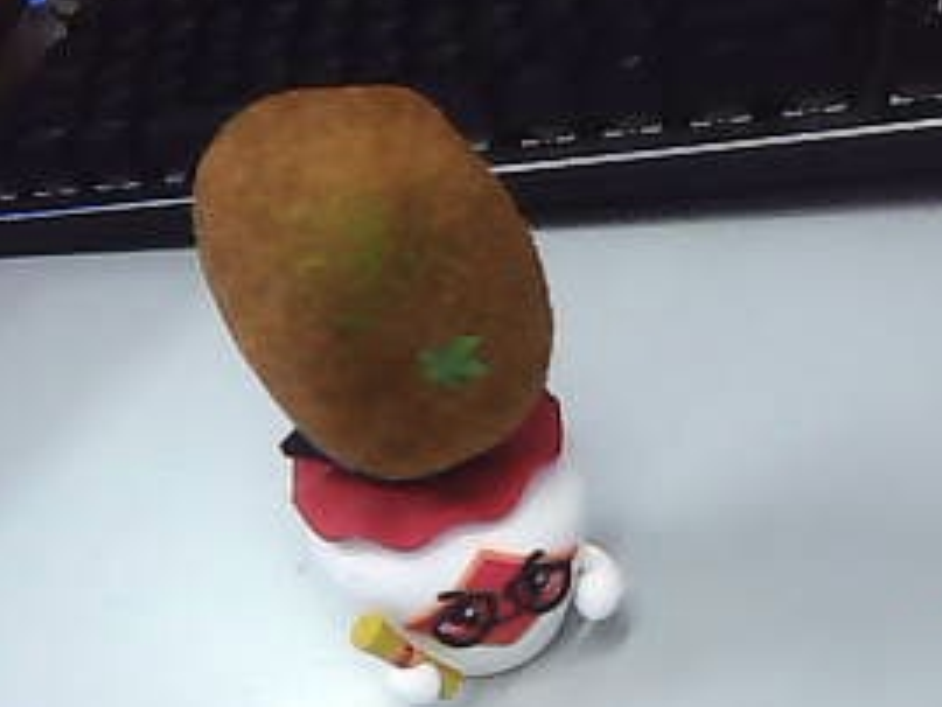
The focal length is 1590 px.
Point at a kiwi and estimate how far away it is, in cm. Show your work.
Pixel: (365, 250)
Opposite edges: (286, 92), (467, 455)
Size in the image = sqrt((467 - 286)^2 + (455 - 92)^2) = 406 px
True size: about 6.4 cm
Depth = focal length * true size / size in the image = 1590 * 6.4 / 406 = 25.1 cm
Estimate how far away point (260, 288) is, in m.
0.24
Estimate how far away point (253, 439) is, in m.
0.39
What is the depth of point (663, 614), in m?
0.30
